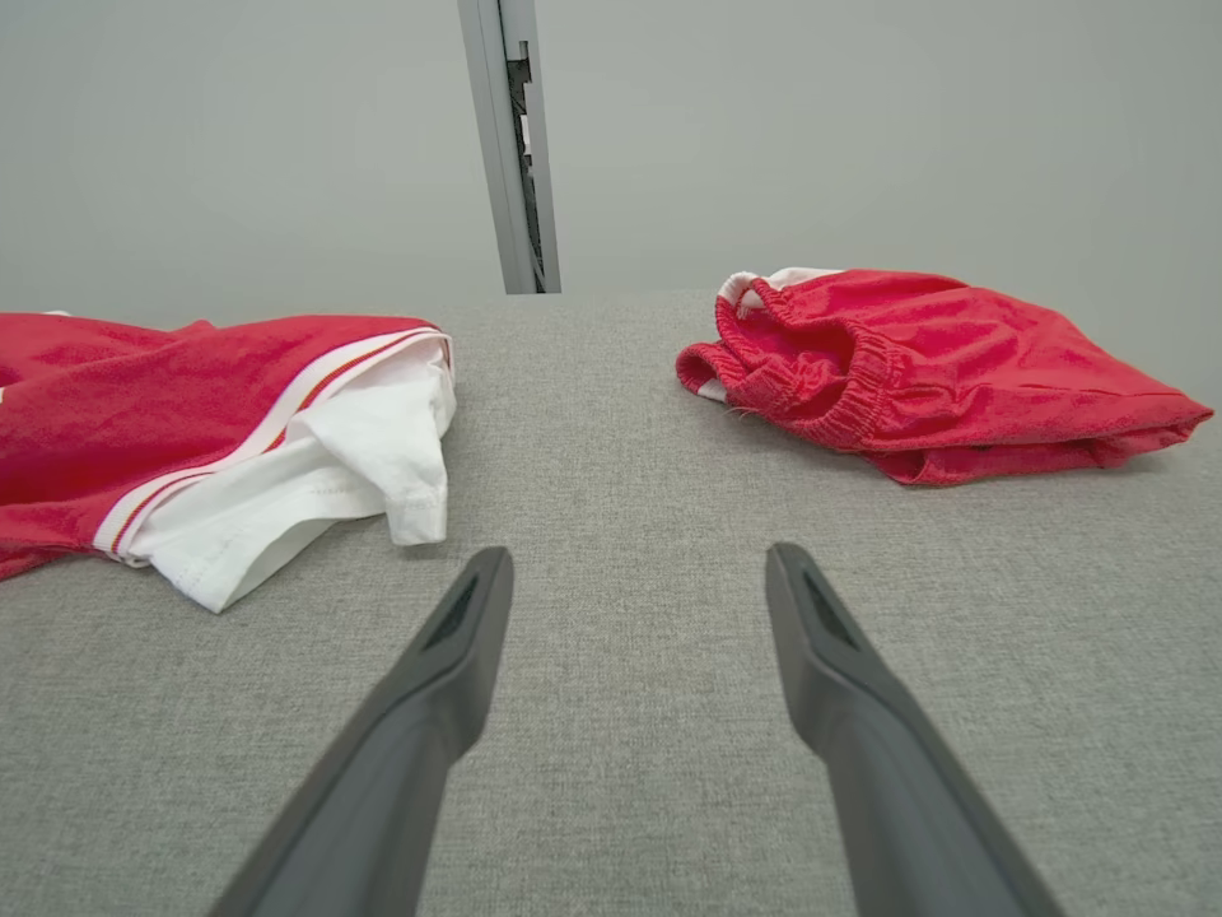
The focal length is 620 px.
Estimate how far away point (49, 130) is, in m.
0.488
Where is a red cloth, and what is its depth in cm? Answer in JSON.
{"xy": [927, 373], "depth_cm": 23.0}
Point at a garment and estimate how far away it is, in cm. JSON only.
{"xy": [38, 437], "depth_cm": 20.9}
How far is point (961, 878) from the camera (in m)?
0.056
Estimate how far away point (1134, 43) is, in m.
0.500
